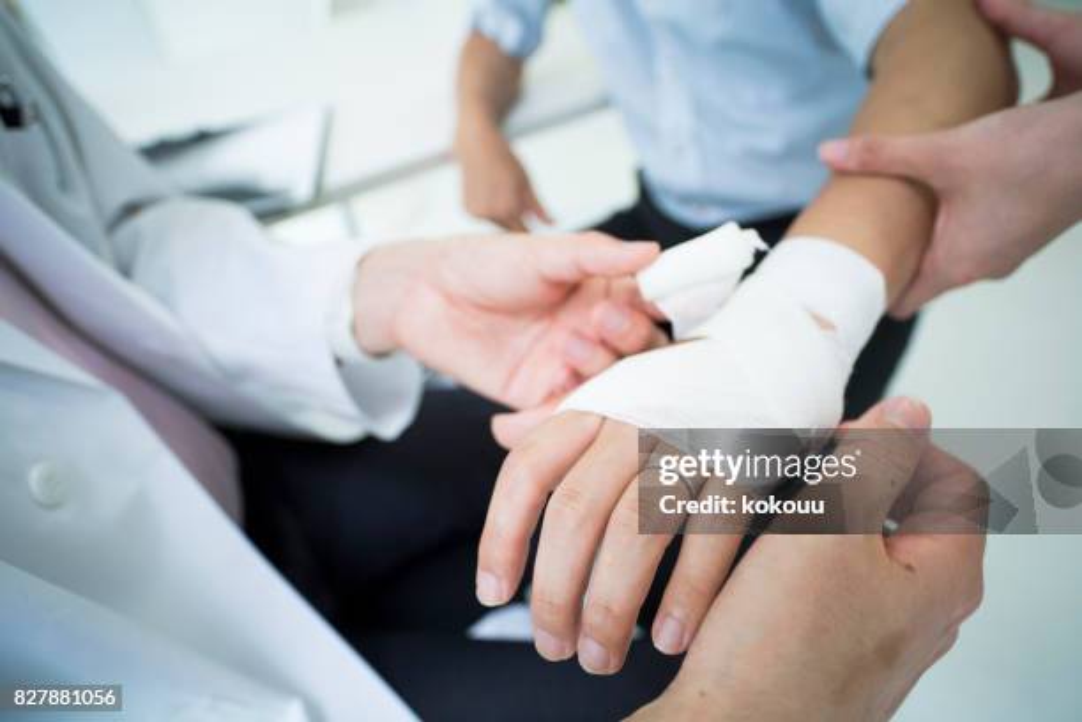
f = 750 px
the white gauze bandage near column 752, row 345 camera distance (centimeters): 30.7
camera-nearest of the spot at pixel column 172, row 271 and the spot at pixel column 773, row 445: spot at pixel column 773, row 445
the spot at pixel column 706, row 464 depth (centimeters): 28.2
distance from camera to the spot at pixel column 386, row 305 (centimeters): 40.7
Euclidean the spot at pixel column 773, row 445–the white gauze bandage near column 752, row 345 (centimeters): 4.2
